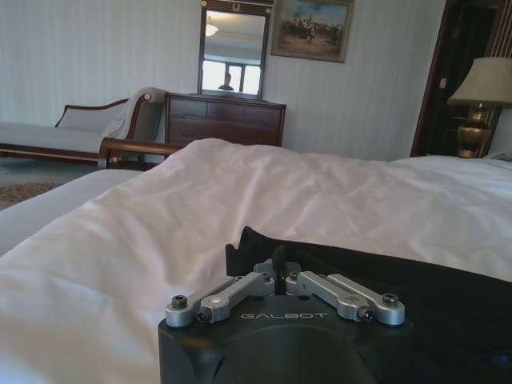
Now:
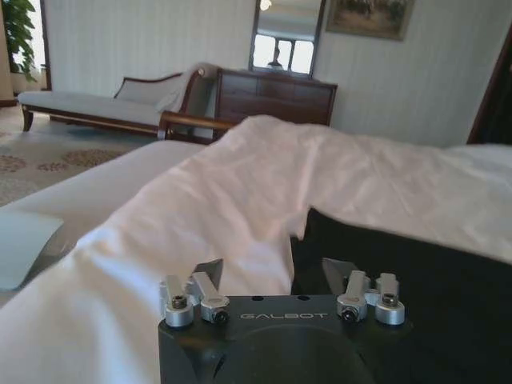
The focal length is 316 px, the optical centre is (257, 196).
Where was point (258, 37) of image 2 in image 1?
[206, 62]
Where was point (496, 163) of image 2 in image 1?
[436, 173]
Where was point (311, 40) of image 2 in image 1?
[258, 64]
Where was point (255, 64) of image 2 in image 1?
[204, 87]
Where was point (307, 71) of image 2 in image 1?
[256, 93]
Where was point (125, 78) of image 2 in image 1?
[67, 106]
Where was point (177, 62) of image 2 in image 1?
[122, 88]
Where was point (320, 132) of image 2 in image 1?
[268, 152]
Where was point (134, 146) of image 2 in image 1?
[74, 176]
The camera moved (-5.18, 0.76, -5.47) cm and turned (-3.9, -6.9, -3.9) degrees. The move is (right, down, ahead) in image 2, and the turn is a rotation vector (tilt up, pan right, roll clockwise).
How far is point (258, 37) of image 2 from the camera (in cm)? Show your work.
In image 1: (206, 62)
Lens distortion: small
Corrected for the turn = (206, 62) rotated by (3.9, 6.9, 3.9) degrees = (254, 35)
Shift in x = 254 - 258 = -4 px, too small to triangulate
Depth by eye ≈ 334.7 cm
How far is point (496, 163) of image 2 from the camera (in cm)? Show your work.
In image 1: (436, 173)
Lens distortion: small
Corrected for the turn = (436, 173) rotated by (3.9, 6.9, 3.9) degrees = (494, 163)
Shift in x = 494 - 496 = -2 px, too small to triangulate
Depth by eye ≈ 125.5 cm
